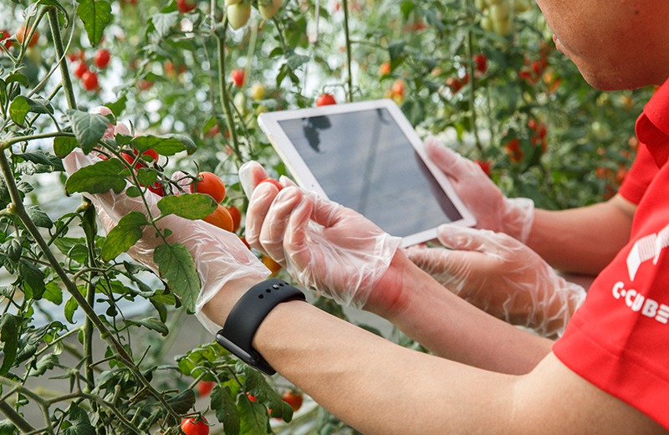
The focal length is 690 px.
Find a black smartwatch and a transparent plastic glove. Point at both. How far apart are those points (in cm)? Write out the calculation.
Black smartwatch: at (253, 319), depth ≈ 53.2 cm
Transparent plastic glove: at (192, 234), depth ≈ 57.0 cm
Difference across the image ≈ 8.5 cm
Depth difference = 57.0 - 53.2 = 3.8 cm
Straight-line distance = √(difference across the image² + depth difference²) = √(8.5² + 3.8²) = 9.3 cm
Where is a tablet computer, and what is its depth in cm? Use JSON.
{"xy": [367, 166], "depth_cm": 75.4}
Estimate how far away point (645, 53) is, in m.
0.521
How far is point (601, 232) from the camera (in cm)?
89.6
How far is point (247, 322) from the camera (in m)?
0.533
